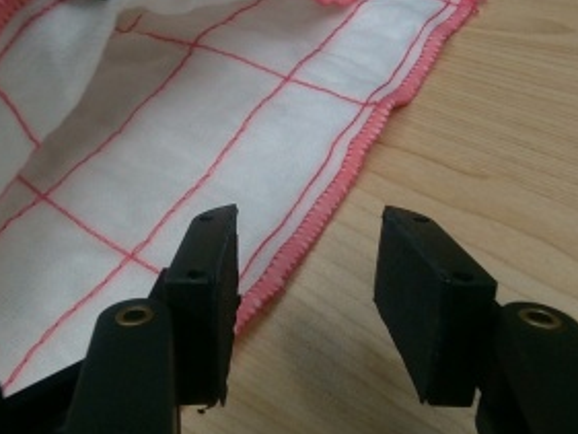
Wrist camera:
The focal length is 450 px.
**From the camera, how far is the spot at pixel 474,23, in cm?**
20.5 centimeters

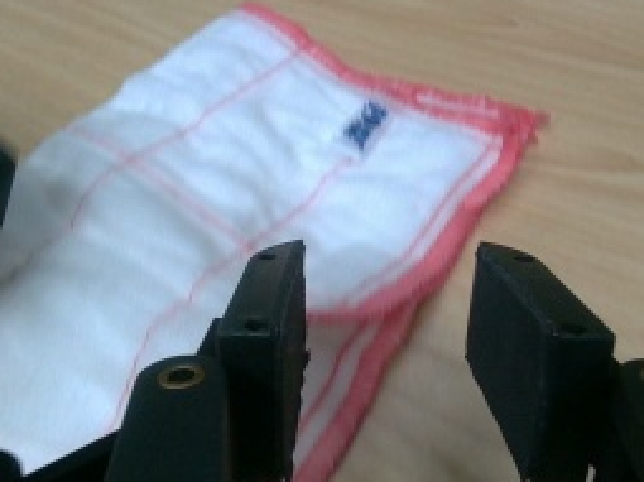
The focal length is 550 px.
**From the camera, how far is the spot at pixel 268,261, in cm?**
9.3 centimeters

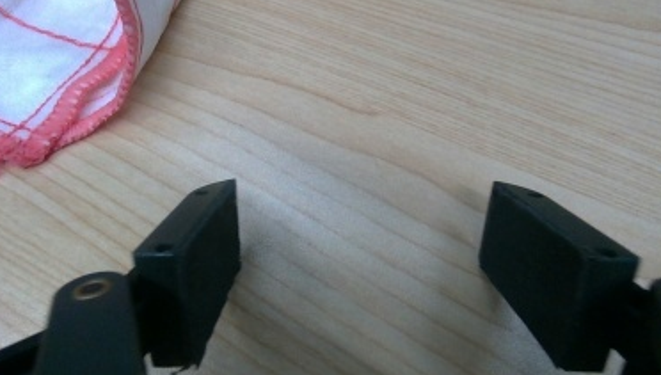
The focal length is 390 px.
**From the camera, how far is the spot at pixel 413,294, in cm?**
10.1 centimeters

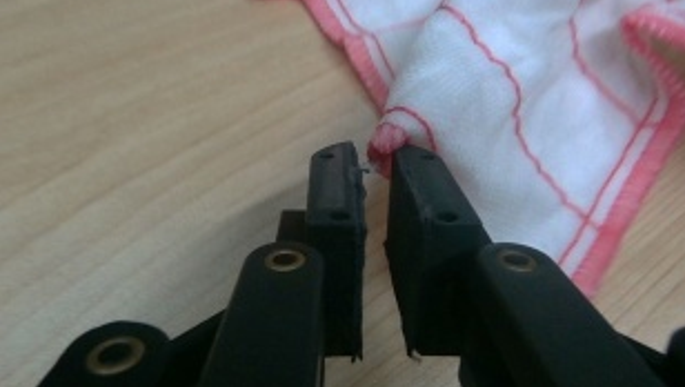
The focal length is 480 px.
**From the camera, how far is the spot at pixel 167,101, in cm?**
14.7 centimeters

